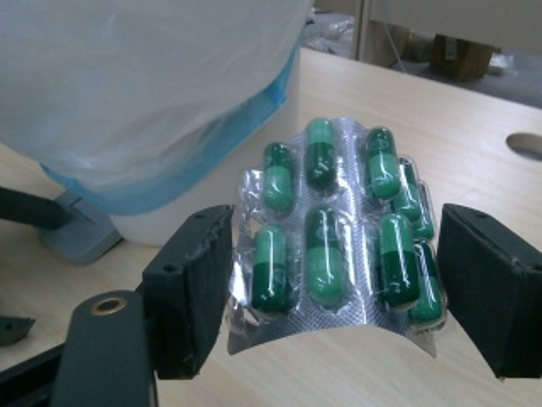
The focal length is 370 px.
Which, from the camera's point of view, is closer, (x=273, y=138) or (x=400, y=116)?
(x=273, y=138)

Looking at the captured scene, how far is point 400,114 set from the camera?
375mm

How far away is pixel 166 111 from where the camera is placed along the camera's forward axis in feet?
0.607

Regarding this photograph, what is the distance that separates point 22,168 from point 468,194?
37.9cm

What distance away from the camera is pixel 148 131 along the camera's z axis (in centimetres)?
19.1

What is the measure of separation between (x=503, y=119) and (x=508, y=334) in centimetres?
37.3

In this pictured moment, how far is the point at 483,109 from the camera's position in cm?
37.8

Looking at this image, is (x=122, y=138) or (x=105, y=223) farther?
(x=105, y=223)

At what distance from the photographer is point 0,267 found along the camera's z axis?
0.857ft

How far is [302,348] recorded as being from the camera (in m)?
0.205

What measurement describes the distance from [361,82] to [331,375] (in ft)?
1.120

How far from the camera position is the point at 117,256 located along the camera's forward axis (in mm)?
262

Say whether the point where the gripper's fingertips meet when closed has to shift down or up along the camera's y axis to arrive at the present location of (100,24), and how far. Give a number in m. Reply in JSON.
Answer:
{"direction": "up", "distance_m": 0.074}

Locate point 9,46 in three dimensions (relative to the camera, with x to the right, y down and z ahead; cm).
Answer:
(-10.2, -6.2, 15.3)

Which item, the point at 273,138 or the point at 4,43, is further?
the point at 273,138

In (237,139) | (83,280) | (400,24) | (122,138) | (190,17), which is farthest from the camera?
(400,24)

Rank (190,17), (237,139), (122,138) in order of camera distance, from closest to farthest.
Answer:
(190,17), (122,138), (237,139)

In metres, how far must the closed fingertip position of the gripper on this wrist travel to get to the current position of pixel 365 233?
0.027

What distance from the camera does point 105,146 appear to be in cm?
19.3

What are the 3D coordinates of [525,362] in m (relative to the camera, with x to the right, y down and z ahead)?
(0.049, 0.031, 0.066)

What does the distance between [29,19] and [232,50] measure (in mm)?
77

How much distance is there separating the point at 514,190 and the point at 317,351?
214mm

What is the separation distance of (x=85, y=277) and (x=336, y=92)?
0.308m

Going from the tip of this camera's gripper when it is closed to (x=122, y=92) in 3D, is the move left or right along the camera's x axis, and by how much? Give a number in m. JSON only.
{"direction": "left", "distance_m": 0.084}

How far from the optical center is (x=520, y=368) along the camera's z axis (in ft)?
0.221

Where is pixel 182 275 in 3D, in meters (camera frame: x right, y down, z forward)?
(-0.016, 0.013, 0.068)

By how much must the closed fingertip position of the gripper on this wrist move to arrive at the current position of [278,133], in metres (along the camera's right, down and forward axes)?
(-0.013, -0.057, 0.156)
